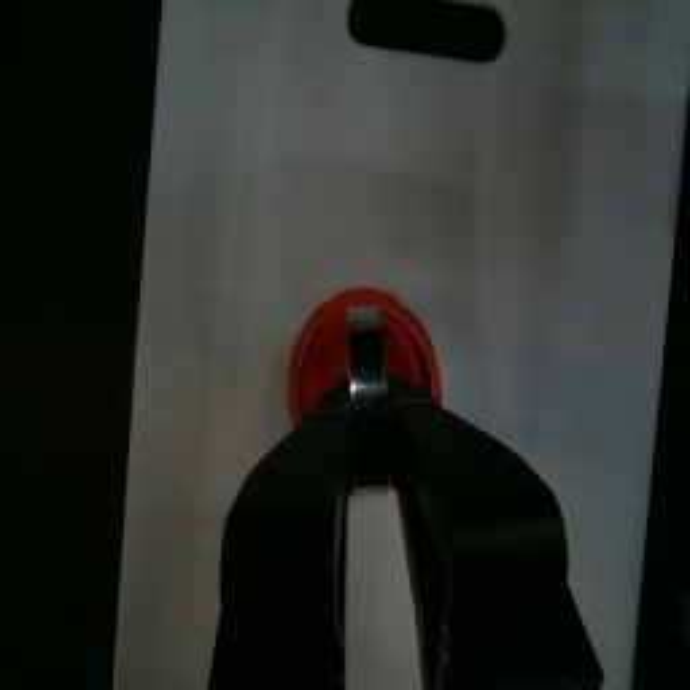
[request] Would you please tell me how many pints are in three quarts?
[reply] There are six pints in three quarts.
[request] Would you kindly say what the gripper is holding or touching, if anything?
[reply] A shiny strip on a red round item
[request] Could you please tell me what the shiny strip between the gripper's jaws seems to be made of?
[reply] It seems to be made of metal.
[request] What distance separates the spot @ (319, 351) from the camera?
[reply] 198 millimetres.
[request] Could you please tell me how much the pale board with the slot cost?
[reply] Can't tell its price from the photo
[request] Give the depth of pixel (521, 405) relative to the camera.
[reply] 210 millimetres.
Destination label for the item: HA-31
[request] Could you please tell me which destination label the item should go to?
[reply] The item should go to HA-31.
